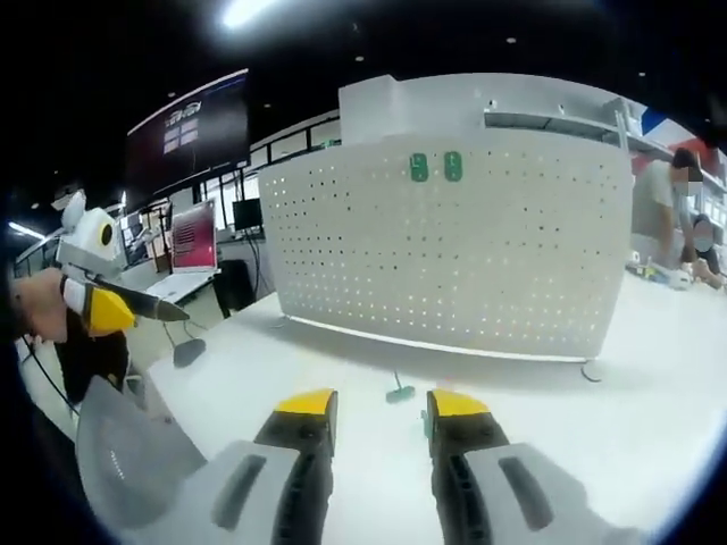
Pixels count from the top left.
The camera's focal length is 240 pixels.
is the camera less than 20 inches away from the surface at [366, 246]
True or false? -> true
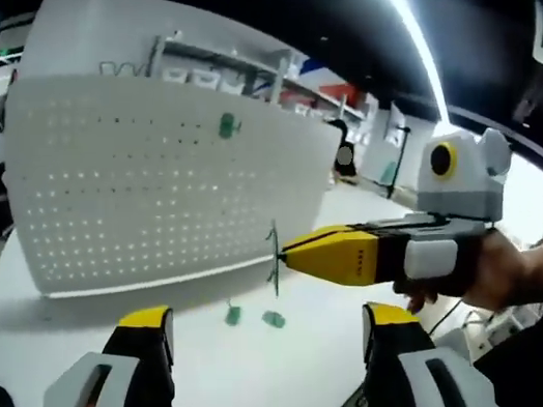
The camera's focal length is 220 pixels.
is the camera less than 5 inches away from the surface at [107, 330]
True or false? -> false
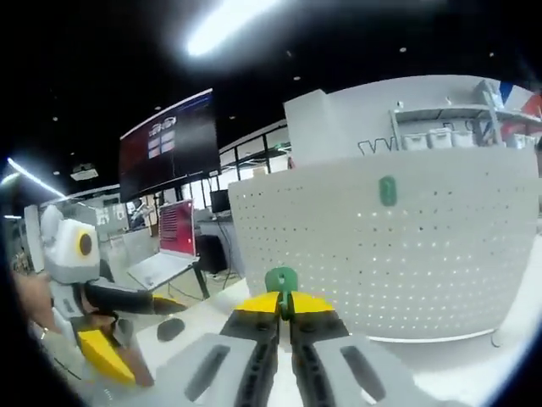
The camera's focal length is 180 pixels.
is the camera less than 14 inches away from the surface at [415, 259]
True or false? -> true
